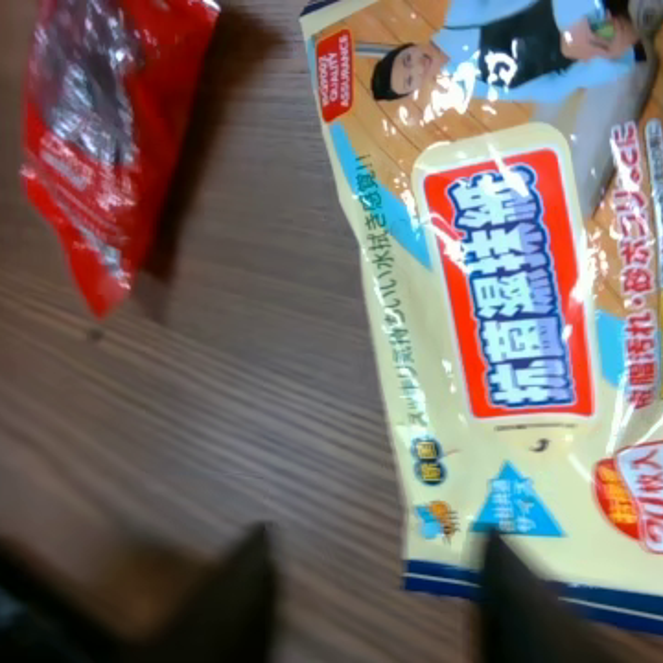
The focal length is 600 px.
- Measure how far the packet at pixel (518, 111) is from the gripper's fingertips. Reply in plain English.
- My estimate: 12.7 centimetres.
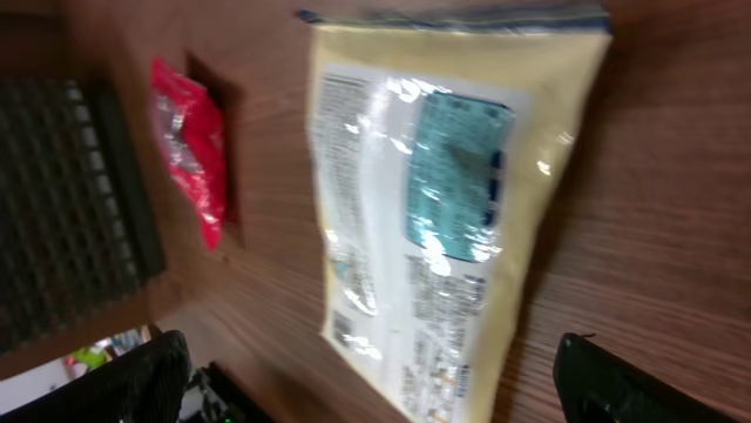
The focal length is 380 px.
- Measure how far the packet at pixel (447, 98) is from the gripper's fingertips. Reply in plain English.
- My estimate: 9.0 centimetres.
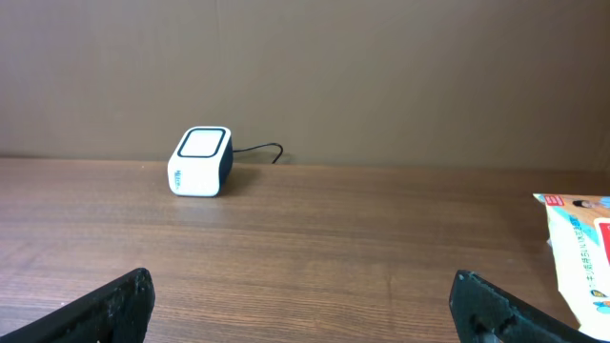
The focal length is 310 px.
- Measure how far the packet is from the gripper's fingertips. Reply in plain English.
- My estimate: 42.2 centimetres.
